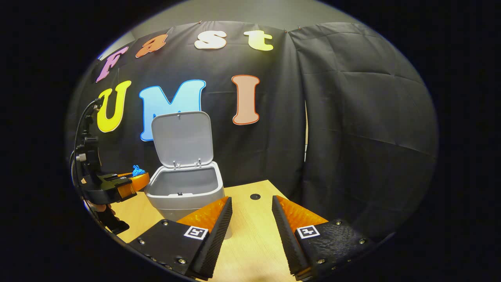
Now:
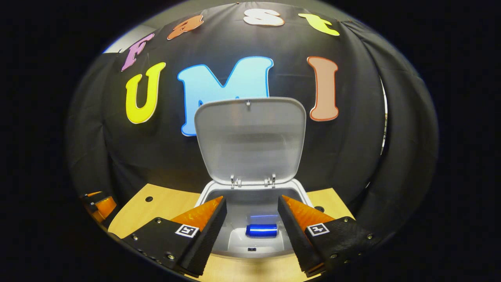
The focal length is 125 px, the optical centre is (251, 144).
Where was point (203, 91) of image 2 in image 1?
[156, 107]
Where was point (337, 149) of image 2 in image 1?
[262, 145]
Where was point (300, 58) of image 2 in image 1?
[227, 78]
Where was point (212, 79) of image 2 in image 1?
[163, 97]
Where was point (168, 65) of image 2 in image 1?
[133, 84]
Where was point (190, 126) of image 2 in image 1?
[147, 134]
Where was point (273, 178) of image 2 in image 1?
[199, 161]
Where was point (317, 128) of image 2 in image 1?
[242, 131]
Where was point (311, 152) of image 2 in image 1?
[237, 149]
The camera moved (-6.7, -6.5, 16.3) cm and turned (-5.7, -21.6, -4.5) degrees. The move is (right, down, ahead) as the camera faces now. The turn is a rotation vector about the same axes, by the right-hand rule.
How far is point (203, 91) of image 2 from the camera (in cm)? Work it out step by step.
In image 1: (156, 107)
Lens distortion: too large to triangulate
Depth: about 35.3 cm
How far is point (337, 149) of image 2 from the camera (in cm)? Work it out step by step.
In image 1: (262, 145)
Lens distortion: too large to triangulate
Depth: about 45.3 cm
